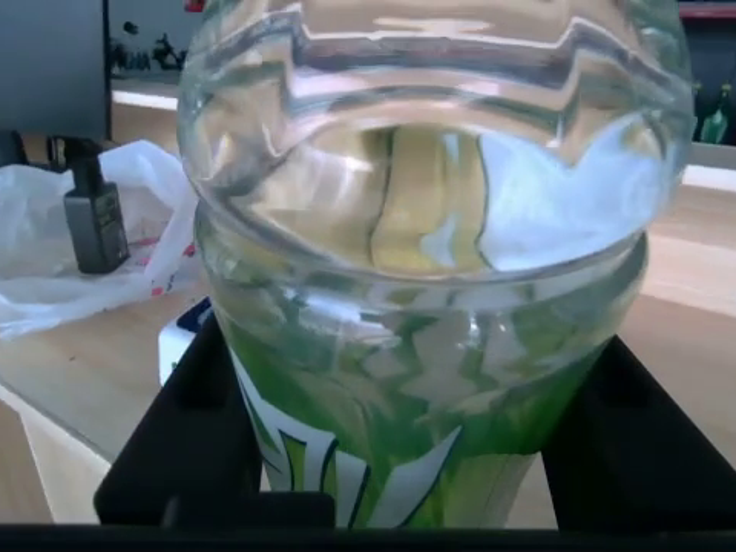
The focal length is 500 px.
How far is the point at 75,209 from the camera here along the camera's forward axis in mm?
570

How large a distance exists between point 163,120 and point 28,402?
64.0cm

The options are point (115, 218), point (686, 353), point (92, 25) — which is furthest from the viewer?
point (92, 25)

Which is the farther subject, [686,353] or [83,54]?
[83,54]

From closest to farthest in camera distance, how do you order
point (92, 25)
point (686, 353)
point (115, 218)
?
point (686, 353), point (115, 218), point (92, 25)

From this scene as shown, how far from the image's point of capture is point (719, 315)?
0.523 metres

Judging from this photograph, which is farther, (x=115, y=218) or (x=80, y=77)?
(x=80, y=77)

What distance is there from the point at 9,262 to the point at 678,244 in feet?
2.374

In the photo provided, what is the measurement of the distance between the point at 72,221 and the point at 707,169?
0.637 meters

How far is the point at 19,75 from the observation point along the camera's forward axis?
86.5 centimetres

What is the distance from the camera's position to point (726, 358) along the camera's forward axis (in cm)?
47.9

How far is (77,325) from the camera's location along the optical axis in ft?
1.628

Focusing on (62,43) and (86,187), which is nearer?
(86,187)

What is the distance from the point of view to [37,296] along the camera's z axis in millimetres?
497

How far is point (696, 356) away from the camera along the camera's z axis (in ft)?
1.576

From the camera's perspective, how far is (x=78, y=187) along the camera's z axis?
57.4 cm

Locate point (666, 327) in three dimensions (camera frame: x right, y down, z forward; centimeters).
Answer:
(30.9, 5.3, 52.5)

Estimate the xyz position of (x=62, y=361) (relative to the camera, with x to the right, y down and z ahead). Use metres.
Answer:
(-0.272, 0.076, 0.441)

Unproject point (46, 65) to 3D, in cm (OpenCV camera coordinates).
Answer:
(-54.7, -35.9, 84.3)

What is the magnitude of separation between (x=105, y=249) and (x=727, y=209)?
2.173 feet

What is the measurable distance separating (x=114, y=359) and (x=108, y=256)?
204 millimetres

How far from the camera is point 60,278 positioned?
570 millimetres

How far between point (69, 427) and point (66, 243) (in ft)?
1.064
